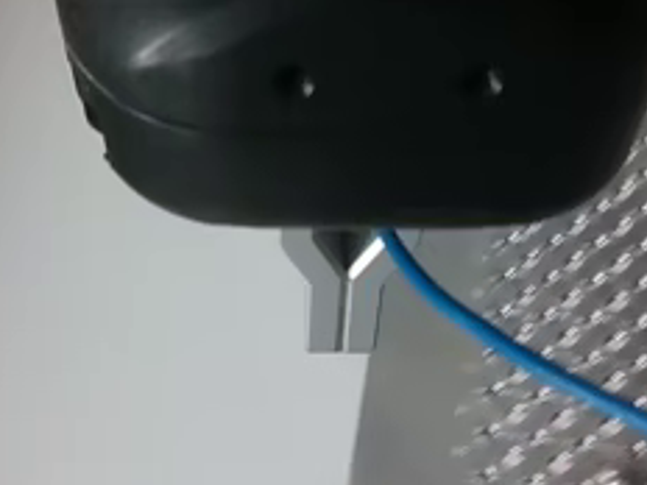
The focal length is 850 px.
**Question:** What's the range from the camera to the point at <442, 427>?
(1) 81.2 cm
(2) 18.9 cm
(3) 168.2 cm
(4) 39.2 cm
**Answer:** 4

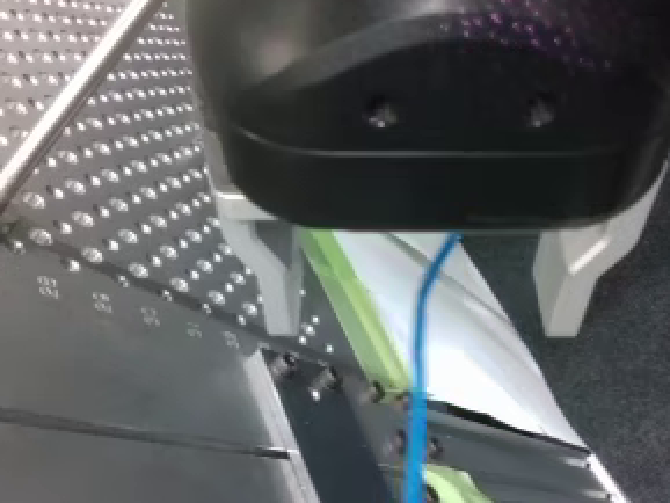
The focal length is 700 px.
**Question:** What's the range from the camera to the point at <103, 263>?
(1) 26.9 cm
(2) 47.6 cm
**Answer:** 1

